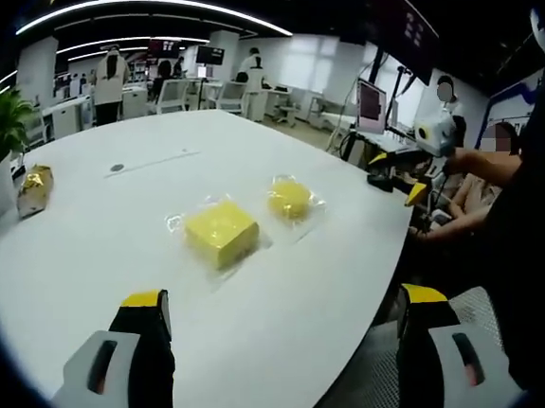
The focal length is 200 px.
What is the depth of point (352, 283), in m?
0.279
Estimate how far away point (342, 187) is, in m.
0.552
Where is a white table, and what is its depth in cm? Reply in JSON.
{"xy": [119, 245], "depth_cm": 22.7}
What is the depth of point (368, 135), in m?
0.771
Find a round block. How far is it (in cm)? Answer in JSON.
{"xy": [290, 199], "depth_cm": 37.3}
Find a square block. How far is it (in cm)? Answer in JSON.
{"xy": [222, 231], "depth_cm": 26.4}
